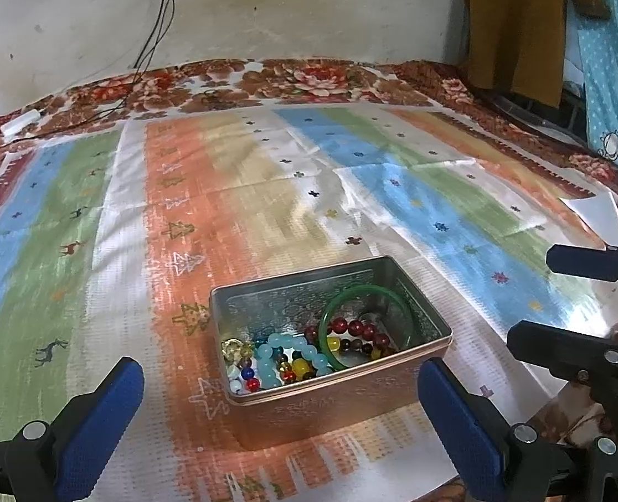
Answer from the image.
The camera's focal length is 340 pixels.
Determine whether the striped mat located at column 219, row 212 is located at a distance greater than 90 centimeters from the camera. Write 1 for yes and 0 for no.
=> 0
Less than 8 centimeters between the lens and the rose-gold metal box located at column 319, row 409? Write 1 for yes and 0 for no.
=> 0
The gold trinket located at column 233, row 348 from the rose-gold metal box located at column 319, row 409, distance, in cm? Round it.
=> 9 centimeters
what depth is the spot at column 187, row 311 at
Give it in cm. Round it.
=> 28 centimeters
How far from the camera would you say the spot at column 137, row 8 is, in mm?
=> 778 millimeters
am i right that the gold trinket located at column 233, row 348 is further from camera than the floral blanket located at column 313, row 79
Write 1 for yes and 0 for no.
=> 0
